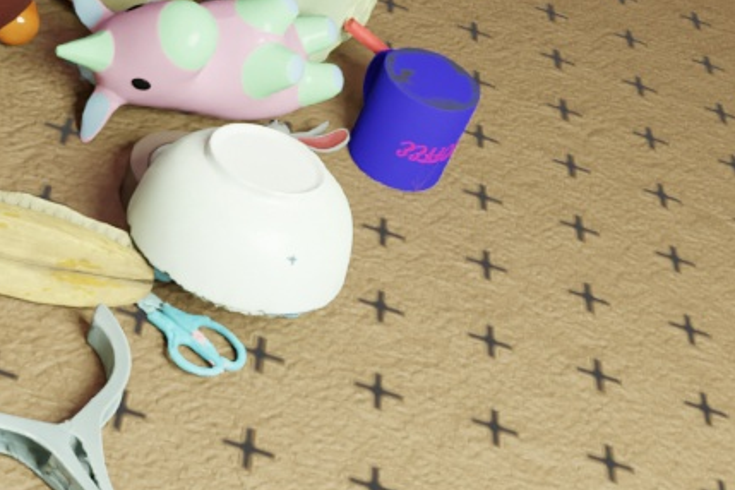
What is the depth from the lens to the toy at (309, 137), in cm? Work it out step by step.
Edge pixels: (267, 120), (345, 145)
True size across the view ≈ 6.3 cm
Apparent size = √((345 - 267)² + (145 - 120)²) = 82 px
Focal length ≈ 1570 px
Distance = focal length × true size / apparent size = 1570 × 6.3 / 82 = 120.6 cm
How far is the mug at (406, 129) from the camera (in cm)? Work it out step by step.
Edge pixels: (439, 53), (375, 180)
True size across the view ≈ 11.4 cm
Apparent size = √((439 - 375)² + (180 - 53)²) = 142 px
Distance = focal length × true size / apparent size = 1570 × 11.4 / 142 = 126.0 cm
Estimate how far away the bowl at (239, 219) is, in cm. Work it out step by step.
Edge pixels: (126, 216), (352, 216)
True size across the view ≈ 15.0 cm
Apparent size = 352 - 126 = 226 px
Distance = focal length × true size / apparent size = 1570 × 15.0 / 226 = 104.2 cm
